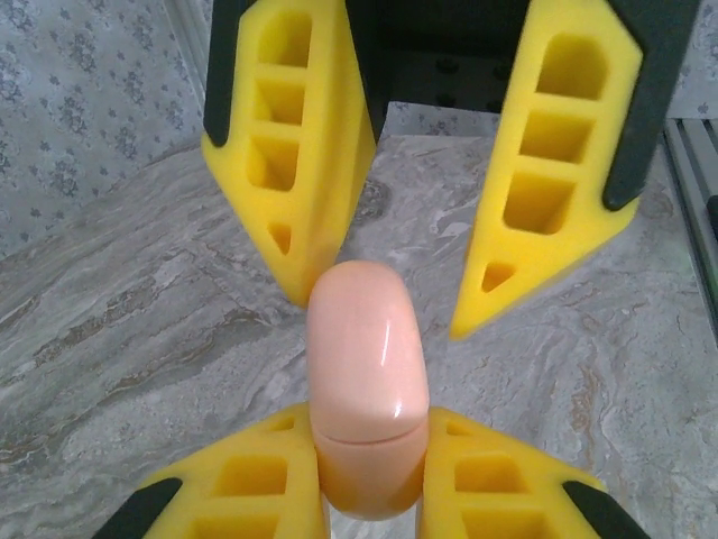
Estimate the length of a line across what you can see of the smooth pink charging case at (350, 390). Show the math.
Physical size: about 1.9 cm
Opposite edges: (308, 392), (428, 387)
Size in the image = sqrt((428 - 308)^2 + (392 - 387)^2) = 120 px
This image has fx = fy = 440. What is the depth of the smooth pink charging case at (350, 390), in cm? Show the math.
Distance from the camera = focal length * physical size / size in the image = 440 * 1.9 / 120 = 7.0 cm
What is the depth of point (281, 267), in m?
0.088
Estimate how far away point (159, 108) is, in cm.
72.5
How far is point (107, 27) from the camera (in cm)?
62.5
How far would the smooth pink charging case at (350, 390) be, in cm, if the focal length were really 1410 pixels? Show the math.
Distance from the camera = focal length * physical size / size in the image = 1410 * 1.9 / 120 = 22.3 cm
